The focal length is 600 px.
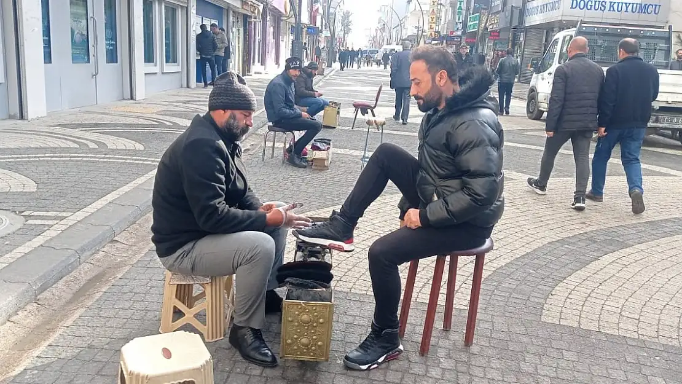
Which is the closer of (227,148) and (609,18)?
(227,148)

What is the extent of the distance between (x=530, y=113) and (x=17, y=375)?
15.8 metres

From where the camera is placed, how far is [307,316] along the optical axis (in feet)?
9.97

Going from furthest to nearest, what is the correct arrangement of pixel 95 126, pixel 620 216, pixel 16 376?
pixel 95 126 → pixel 620 216 → pixel 16 376

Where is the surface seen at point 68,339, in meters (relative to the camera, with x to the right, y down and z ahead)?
(-1.51, 0.82, 3.32)

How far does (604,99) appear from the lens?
6.77 m

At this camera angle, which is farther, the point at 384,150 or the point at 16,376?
the point at 384,150

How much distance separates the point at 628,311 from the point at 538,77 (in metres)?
13.1

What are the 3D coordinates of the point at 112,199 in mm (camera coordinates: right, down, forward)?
(-2213, 71, 5801)

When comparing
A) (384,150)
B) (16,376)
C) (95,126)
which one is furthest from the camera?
(95,126)

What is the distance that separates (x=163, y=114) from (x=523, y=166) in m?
7.30

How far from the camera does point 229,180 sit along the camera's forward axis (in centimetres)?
316

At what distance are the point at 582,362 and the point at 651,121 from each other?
10.4 m

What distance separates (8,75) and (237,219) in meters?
8.79

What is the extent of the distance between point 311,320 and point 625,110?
5208 millimetres

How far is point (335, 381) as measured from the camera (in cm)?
303

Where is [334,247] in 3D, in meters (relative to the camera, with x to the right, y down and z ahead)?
(-0.04, 0.31, 3.36)

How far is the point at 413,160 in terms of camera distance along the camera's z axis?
3484mm

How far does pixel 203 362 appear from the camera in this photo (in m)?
2.38

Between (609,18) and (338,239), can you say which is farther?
(609,18)

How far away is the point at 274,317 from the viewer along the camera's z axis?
3668mm

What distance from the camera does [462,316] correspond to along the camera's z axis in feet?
12.8

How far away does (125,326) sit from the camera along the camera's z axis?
3.48 metres
